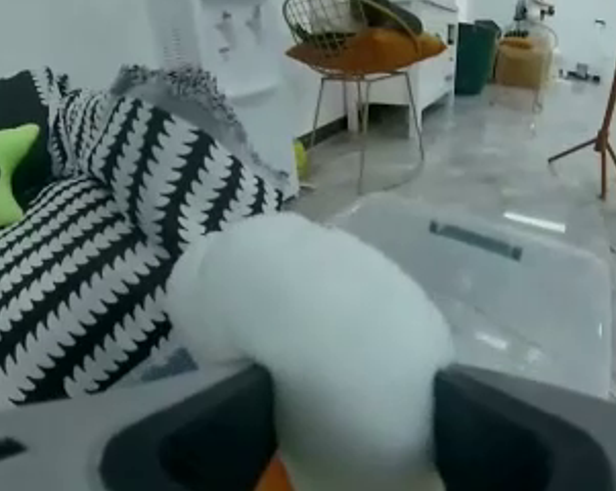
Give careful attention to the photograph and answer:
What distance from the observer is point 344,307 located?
0.270ft

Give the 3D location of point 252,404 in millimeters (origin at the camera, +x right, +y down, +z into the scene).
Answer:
(-16, 43, 81)

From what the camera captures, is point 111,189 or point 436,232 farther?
point 436,232

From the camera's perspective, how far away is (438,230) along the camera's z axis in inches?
21.10

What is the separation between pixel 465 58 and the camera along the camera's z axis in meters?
2.239

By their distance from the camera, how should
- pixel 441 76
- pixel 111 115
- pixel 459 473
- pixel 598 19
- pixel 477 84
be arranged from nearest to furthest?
pixel 459 473 → pixel 111 115 → pixel 441 76 → pixel 477 84 → pixel 598 19

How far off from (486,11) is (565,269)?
19.318 ft

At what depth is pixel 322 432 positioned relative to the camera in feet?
0.264

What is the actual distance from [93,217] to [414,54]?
104.4 cm

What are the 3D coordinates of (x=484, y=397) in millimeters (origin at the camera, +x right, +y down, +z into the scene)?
(41, 37, 63)

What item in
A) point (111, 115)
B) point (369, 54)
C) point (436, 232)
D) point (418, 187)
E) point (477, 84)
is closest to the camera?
point (111, 115)

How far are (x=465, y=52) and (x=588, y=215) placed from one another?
83.21 inches

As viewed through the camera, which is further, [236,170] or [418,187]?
[418,187]

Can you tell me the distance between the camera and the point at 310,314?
0.274 feet

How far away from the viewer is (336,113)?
5.783 feet

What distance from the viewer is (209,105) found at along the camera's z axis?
0.362 m

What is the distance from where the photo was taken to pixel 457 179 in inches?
47.53

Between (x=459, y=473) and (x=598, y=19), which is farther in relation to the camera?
(x=598, y=19)

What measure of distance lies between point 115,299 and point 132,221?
4.17 inches

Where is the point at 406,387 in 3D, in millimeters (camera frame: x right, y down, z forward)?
(25, 38, 76)

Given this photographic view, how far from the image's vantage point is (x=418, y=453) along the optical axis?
78mm

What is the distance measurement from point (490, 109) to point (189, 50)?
92.62 inches

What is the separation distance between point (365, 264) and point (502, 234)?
491 millimetres
